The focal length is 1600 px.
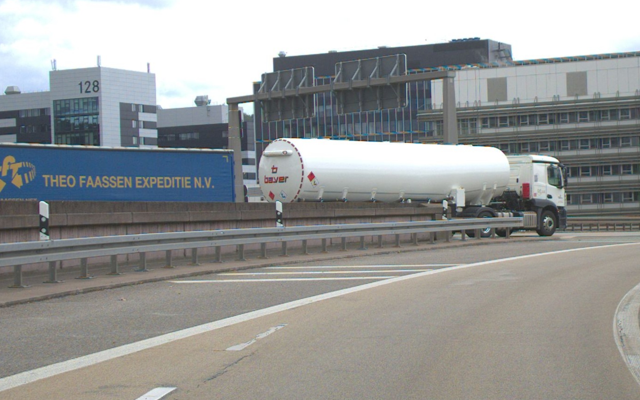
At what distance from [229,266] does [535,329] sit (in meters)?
12.4

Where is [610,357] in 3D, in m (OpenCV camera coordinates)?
(2.77, 1.49, 15.20)

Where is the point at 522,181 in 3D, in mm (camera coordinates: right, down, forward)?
(7558, -664, 59673)

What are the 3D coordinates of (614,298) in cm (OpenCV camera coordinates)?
(440, 146, 2389)

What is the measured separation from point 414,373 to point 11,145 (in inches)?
1960

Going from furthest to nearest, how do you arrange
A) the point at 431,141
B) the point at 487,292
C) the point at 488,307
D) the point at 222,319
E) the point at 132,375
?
the point at 431,141 → the point at 487,292 → the point at 488,307 → the point at 222,319 → the point at 132,375

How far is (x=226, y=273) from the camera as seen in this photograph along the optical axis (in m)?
28.9

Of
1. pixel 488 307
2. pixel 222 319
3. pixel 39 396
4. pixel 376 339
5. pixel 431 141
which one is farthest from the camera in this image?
pixel 431 141

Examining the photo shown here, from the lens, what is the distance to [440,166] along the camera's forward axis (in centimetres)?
5603

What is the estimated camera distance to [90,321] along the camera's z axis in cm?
1842

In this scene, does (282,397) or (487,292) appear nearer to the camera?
(282,397)

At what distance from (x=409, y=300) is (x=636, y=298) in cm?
363

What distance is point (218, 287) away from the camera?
81.4 feet

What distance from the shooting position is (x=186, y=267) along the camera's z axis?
2934 cm

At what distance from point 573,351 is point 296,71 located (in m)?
64.1

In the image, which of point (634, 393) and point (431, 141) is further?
point (431, 141)

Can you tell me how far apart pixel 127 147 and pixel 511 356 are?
51.3 m

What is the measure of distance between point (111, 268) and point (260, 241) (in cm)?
460

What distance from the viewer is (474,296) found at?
23.9 m

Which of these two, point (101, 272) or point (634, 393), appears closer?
point (634, 393)

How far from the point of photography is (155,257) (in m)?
28.2

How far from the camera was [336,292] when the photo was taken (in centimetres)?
2428

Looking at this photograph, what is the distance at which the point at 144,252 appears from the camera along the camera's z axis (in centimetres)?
2658
